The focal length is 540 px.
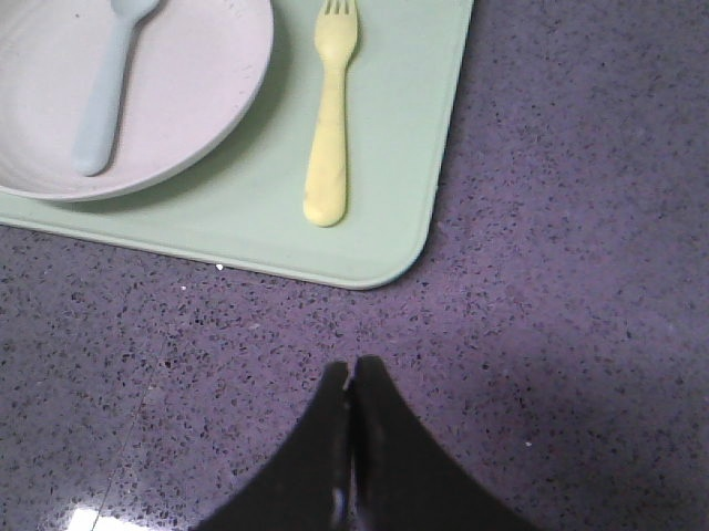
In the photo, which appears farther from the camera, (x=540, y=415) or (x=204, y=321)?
(x=204, y=321)

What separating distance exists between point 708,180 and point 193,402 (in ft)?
0.910

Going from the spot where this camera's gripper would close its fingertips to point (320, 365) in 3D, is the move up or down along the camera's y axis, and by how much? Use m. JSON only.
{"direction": "down", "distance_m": 0.022}

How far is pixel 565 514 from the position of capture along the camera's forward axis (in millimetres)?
225

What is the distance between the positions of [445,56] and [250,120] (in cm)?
12.0

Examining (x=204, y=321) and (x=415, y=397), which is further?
(x=204, y=321)

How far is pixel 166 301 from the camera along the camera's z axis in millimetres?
278

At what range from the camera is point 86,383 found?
0.869 ft

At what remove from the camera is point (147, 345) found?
270 millimetres

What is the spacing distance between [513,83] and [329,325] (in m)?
0.175

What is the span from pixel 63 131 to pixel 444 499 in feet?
1.065

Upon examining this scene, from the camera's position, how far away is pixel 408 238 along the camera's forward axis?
0.274 metres

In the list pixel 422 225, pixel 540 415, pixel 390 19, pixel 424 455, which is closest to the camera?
pixel 424 455

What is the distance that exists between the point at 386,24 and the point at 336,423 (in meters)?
0.302

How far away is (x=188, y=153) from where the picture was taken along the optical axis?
10.88 inches

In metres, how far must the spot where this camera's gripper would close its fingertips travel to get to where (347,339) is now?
0.146

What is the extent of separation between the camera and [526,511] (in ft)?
0.745

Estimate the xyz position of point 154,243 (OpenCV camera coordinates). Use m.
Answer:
(-0.102, -0.005, 0.284)

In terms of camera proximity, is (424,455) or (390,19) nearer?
(424,455)

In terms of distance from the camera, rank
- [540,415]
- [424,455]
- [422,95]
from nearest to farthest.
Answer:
[424,455], [540,415], [422,95]

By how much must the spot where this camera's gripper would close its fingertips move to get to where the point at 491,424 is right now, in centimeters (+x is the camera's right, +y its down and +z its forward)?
(5.9, 4.4, 12.5)

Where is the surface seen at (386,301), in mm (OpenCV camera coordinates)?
(17, 24, 268)

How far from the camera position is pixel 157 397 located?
0.850 ft

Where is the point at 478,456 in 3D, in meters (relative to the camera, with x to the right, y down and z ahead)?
(0.055, 0.088, 0.237)

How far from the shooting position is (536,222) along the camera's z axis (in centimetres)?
27.8

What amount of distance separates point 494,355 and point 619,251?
0.082 meters

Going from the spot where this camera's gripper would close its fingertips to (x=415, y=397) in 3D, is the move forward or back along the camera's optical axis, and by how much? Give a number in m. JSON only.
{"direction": "forward", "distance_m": 0.132}
